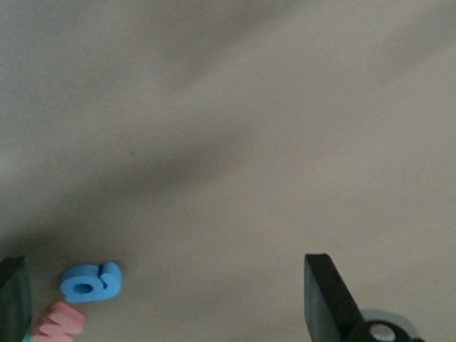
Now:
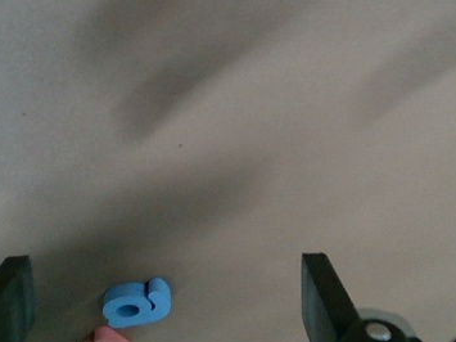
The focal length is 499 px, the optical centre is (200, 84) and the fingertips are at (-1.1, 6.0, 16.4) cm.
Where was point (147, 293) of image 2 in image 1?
[100, 275]
